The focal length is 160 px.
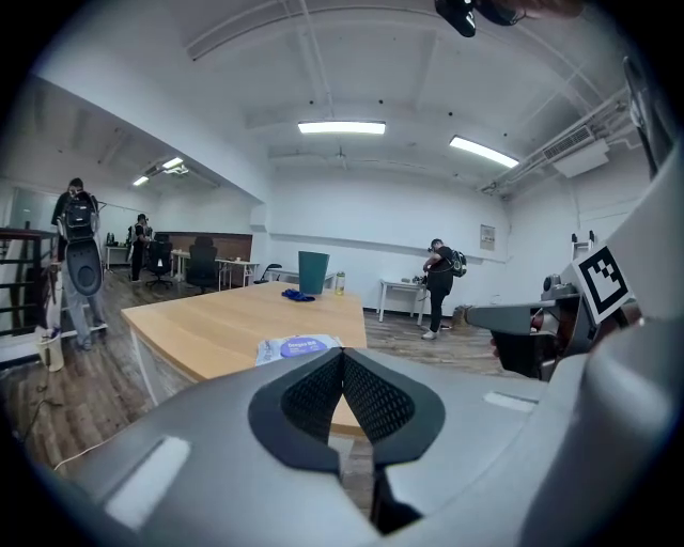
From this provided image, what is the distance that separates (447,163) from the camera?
2620mm

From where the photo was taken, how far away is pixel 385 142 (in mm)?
2478

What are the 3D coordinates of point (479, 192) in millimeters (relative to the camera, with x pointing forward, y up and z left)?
(2848, 1778, -3201)

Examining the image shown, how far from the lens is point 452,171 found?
8.666 ft

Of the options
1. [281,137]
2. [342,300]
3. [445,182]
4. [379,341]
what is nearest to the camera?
[342,300]

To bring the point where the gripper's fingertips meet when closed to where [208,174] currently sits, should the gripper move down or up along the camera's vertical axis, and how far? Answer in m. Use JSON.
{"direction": "up", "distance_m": 1.539}

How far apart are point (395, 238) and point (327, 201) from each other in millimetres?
1622

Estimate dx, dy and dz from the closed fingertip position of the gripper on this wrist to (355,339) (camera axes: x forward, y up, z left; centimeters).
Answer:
(38.1, -17.2, -3.7)

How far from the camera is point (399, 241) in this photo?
3.11m

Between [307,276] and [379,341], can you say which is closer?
[307,276]

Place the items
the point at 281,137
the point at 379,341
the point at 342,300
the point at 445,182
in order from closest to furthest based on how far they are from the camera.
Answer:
the point at 342,300 → the point at 379,341 → the point at 281,137 → the point at 445,182

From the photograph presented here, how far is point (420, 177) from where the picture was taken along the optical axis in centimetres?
300.2

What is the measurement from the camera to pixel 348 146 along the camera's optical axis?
275.2cm

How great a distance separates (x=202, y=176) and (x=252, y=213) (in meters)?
1.80

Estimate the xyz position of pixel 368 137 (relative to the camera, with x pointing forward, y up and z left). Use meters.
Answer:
(2.405, 2.386, -0.483)

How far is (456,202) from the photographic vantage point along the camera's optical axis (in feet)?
9.60

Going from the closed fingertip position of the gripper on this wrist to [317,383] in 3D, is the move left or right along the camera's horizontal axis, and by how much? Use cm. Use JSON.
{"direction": "left", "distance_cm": 2.1}

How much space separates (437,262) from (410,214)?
1256 millimetres

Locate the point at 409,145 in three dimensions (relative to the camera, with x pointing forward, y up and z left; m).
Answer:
(2.429, 2.301, -1.274)

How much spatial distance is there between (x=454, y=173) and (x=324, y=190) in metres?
2.80

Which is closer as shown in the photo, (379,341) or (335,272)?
(379,341)

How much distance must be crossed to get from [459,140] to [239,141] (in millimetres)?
3369

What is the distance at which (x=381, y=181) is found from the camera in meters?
3.10

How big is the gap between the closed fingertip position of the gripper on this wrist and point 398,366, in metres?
0.04

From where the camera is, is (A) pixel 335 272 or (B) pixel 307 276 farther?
(A) pixel 335 272

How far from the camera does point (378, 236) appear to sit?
3.15 meters

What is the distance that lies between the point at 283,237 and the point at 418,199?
3.03 metres
